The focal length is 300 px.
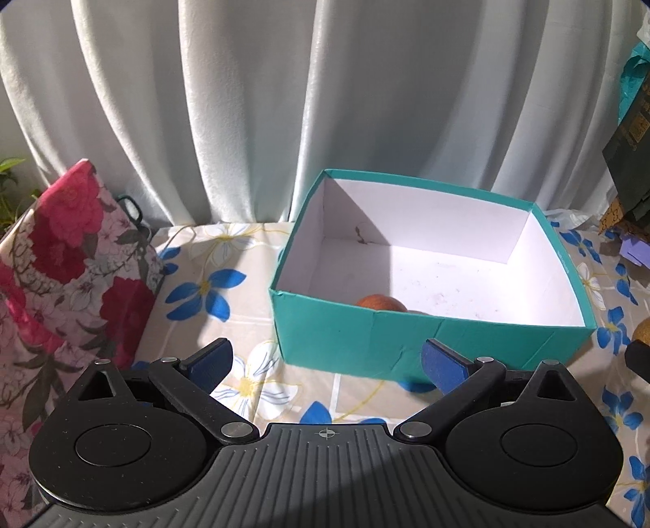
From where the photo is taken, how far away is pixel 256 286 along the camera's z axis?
0.37 metres

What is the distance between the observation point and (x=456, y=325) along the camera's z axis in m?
0.20

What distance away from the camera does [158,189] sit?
0.39m

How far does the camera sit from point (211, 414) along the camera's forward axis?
65 millimetres

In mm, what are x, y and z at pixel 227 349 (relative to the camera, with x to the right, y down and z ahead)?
(-43, 36, 126)

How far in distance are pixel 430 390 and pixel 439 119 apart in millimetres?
359

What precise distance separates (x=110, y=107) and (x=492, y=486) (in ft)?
1.47

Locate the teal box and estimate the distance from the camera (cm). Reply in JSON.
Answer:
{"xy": [406, 341], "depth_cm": 22.4}

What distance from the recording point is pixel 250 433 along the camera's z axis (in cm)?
6.0

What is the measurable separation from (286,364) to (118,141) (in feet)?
1.27

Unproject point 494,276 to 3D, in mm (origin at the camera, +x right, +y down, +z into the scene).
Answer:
(237, 12, 378)

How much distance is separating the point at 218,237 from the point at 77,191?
0.23m

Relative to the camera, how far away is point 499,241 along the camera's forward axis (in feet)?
1.22

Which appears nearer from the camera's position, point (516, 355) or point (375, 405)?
point (516, 355)

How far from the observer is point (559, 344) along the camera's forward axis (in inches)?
7.81

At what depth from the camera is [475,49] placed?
30.0cm

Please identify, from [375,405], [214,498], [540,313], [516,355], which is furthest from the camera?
[540,313]

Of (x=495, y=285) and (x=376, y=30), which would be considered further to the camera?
(x=495, y=285)
